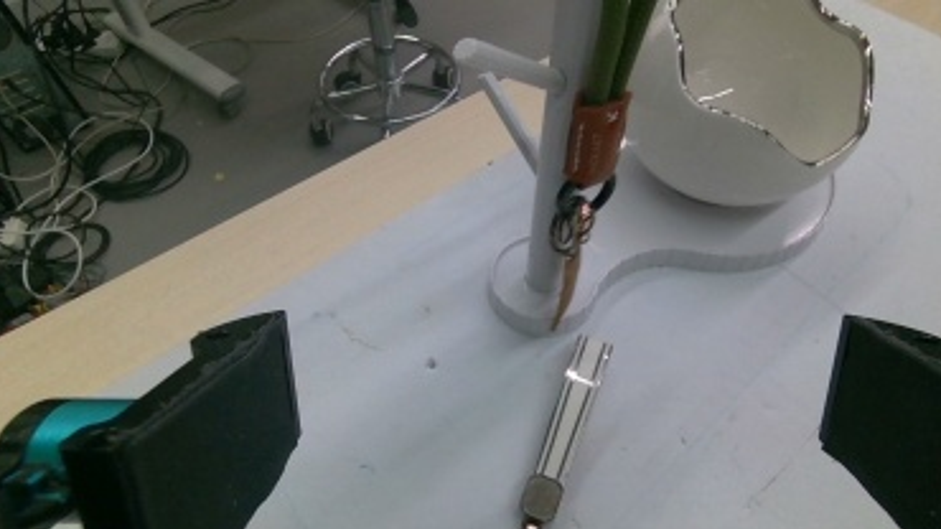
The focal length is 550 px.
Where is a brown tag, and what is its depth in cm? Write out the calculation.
Location: (598, 120)
Opposite edges: (586, 185), (602, 105)
Size in the image = √((602 - 586)² + (185 - 105)²) = 82 px
True size ≈ 3.0 cm
Depth = focal length · true size / size in the image = 550 · 3.0 / 82 = 20.1 cm
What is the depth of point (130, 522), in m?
0.055
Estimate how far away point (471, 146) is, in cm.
40.0
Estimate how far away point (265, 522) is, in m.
0.233
